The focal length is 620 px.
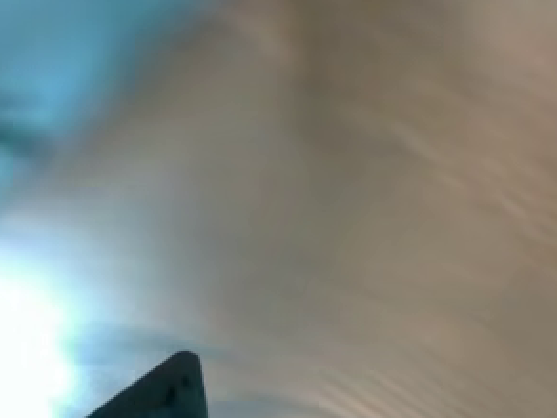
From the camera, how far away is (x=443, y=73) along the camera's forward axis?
45.0 cm

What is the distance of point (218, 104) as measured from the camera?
42.0 centimetres

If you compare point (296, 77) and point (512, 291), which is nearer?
point (296, 77)

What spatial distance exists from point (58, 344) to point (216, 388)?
101 millimetres

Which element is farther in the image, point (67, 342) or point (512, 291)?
point (512, 291)

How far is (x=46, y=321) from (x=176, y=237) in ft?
0.292

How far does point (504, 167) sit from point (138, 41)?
0.279 m

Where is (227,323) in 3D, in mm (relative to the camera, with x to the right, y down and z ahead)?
(-31, 75, 427)

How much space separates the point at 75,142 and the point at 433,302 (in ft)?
0.879

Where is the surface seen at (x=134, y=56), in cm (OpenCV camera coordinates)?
(-8.9, -9.7, 40.6)

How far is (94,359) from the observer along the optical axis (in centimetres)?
41.3

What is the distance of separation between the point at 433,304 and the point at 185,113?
223 millimetres

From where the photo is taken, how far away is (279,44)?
1.396 ft

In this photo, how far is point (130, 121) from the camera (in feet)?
1.345

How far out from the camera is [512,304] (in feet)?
1.534

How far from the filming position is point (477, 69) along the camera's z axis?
0.455 m

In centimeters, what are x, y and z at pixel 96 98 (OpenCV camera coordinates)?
(-11.0, -6.9, 40.4)

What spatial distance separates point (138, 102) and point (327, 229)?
150 mm

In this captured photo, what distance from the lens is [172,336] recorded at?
42.1cm

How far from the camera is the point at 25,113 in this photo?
0.394 meters

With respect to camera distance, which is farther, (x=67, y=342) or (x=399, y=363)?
(x=399, y=363)
